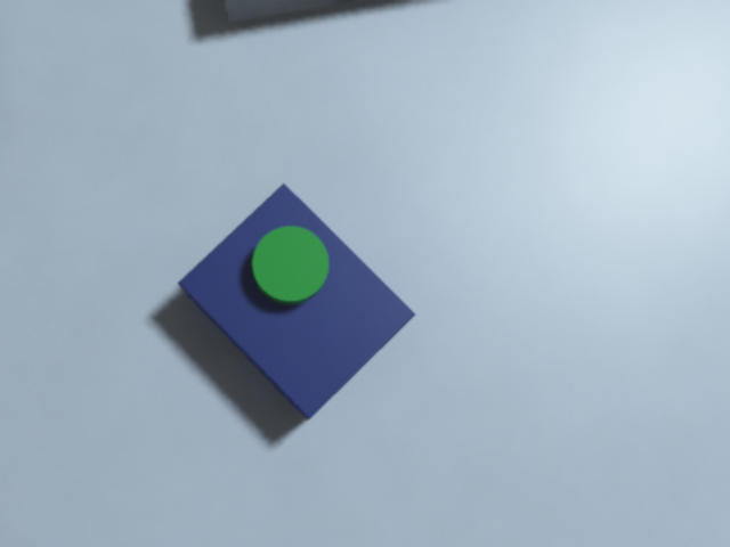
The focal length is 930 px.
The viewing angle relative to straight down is 11 degrees.
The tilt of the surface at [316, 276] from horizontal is 1 degree.
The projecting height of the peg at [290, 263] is 0.8 cm.
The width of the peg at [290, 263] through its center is 2.4 cm.
